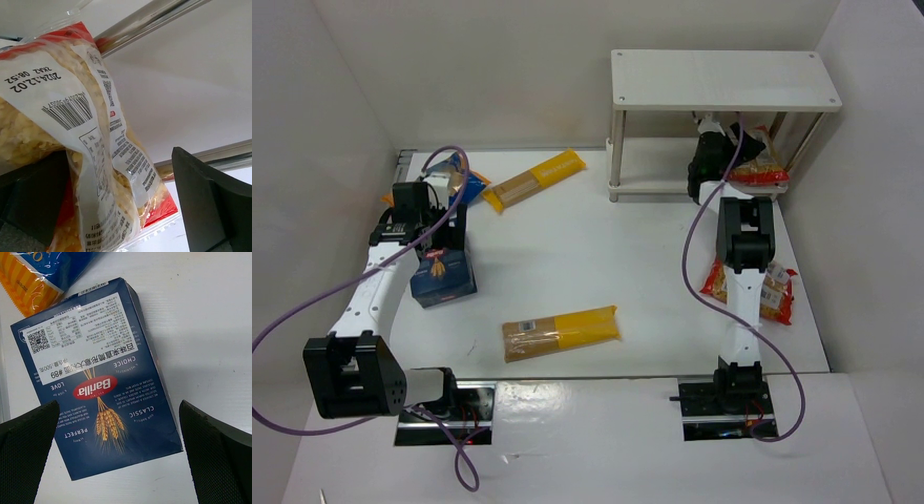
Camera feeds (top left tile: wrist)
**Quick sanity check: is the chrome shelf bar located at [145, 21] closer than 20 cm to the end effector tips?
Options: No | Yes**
Yes

